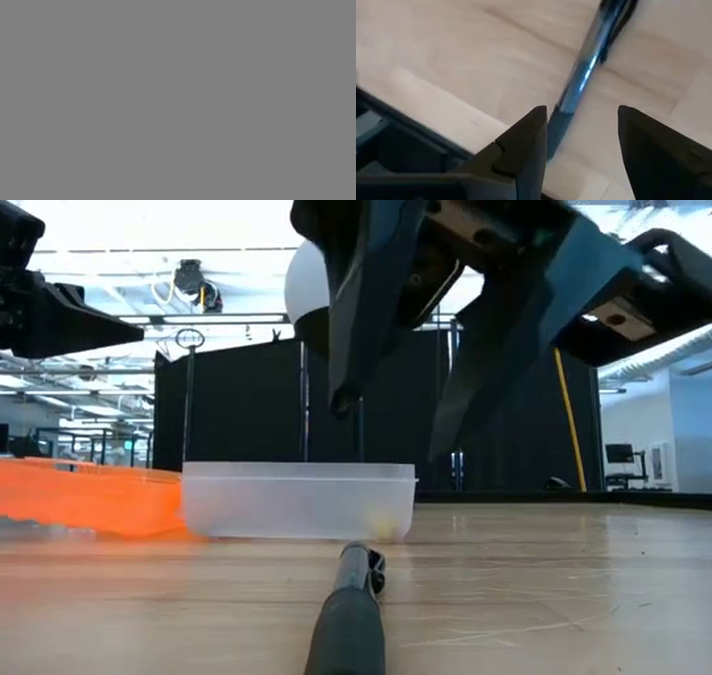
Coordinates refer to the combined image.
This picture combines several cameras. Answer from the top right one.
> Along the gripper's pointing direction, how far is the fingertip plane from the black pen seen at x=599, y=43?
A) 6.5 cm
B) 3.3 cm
B
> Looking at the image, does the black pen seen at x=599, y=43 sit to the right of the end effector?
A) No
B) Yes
B
